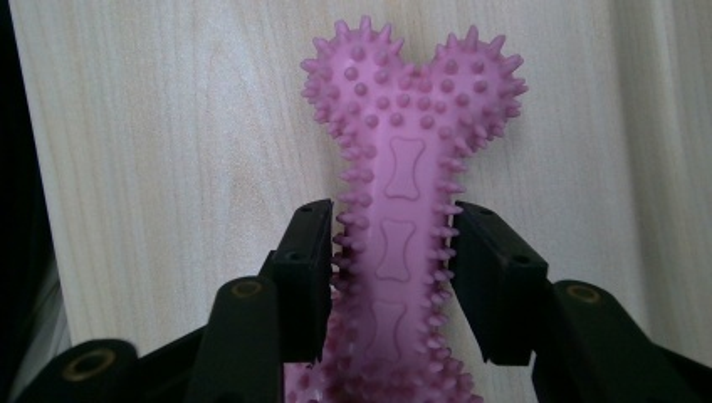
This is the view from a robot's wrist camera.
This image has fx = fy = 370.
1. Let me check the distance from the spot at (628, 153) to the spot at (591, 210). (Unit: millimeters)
22 mm
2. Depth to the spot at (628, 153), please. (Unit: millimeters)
116 mm
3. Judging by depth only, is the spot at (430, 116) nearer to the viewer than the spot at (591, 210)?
Yes
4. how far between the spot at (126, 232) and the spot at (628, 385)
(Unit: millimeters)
138 mm
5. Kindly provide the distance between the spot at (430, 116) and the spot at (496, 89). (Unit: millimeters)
16 mm
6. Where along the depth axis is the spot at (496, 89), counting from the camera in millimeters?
79 mm
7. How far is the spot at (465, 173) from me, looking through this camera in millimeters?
119 mm
